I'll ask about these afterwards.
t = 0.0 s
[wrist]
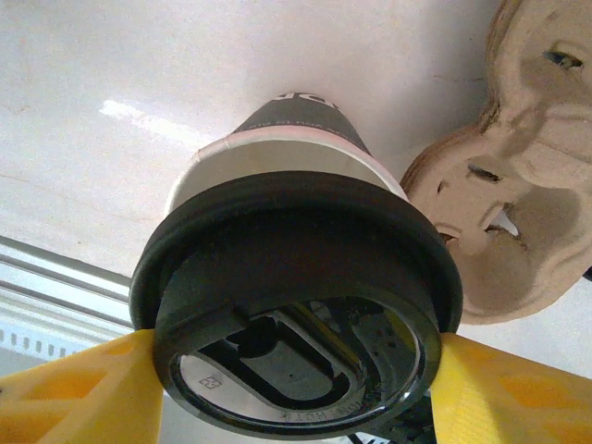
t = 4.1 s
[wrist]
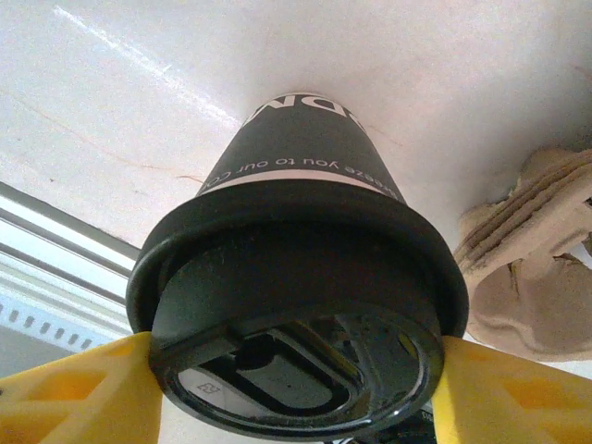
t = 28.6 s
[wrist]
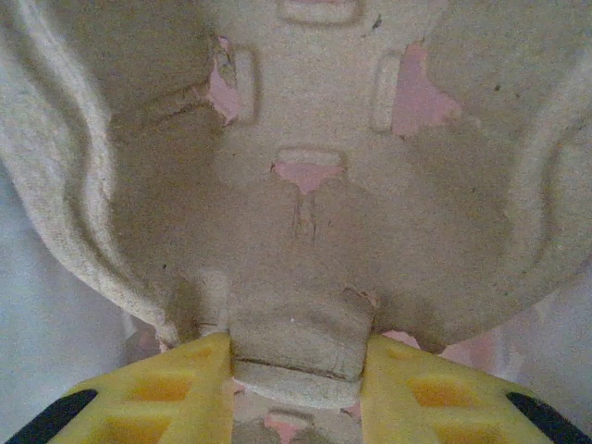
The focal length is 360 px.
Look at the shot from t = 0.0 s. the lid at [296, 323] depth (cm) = 7.8
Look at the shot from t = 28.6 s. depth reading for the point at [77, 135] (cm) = 6.4
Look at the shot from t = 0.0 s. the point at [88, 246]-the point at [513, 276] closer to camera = point at [513, 276]
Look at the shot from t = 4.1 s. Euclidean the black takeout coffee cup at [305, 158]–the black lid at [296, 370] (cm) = 5.2
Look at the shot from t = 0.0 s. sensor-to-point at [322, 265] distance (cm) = 7.0
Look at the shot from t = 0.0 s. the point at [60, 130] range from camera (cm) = 22.0
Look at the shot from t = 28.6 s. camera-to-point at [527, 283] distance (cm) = 7.6
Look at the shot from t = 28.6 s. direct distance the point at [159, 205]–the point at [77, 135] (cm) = 2.6
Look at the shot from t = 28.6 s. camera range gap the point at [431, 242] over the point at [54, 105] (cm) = 3.1
